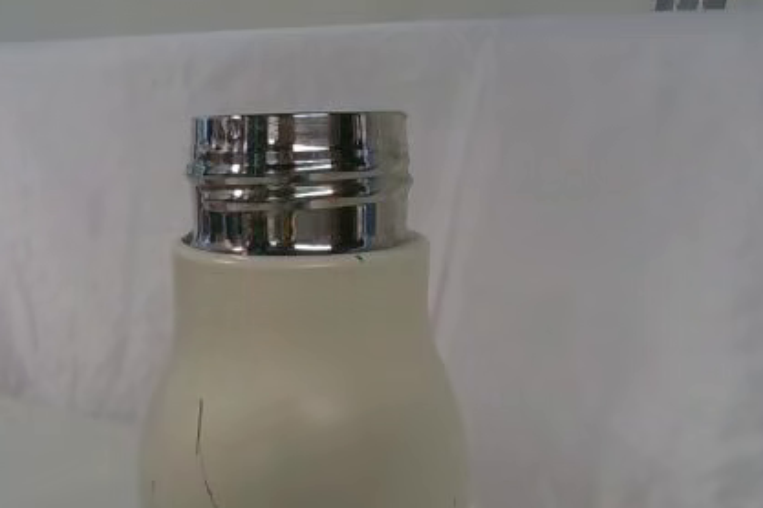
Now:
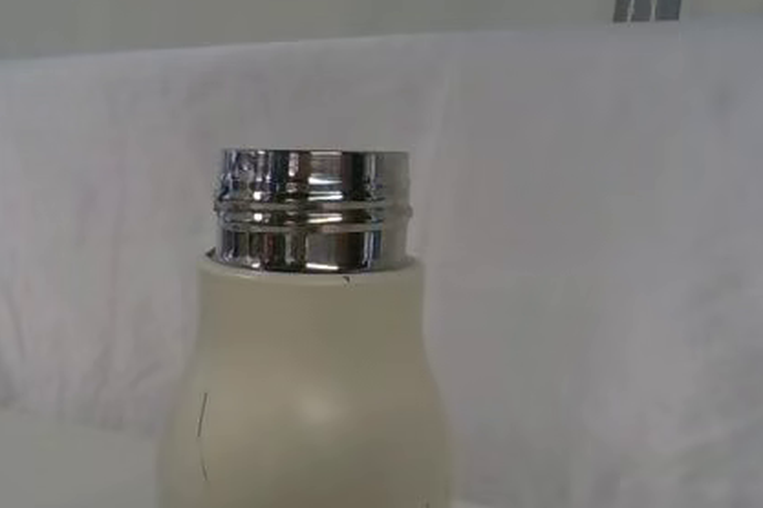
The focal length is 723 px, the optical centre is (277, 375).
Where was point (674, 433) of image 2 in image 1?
[709, 445]
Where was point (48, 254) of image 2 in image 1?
[63, 242]
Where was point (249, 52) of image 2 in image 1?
[274, 36]
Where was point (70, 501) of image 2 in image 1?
[78, 497]
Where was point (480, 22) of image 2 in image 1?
[514, 11]
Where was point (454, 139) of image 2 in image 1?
[487, 131]
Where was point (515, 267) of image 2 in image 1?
[546, 267]
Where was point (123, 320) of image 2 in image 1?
[138, 311]
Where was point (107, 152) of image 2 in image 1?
[125, 138]
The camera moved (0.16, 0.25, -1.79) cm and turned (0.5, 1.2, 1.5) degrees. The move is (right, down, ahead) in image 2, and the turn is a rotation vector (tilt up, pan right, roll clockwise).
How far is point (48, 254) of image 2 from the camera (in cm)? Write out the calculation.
Same point in image 1: (63, 242)
Lens distortion: small
Corrected for the turn = (63, 242) rotated by (-0.5, -1.2, -1.5) degrees = (43, 254)
Parallax in x = 43 - 48 = -5 px, too small to triangulate
Depth ≈ 65.9 cm
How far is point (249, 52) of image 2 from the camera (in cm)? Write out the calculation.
Same point in image 1: (274, 36)
Lens distortion: small
Corrected for the turn = (274, 36) rotated by (-0.5, -1.2, -1.5) degrees = (250, 44)
Parallax in y = 44 - 52 = -8 px, too small to triangulate
Depth ≈ 53.1 cm
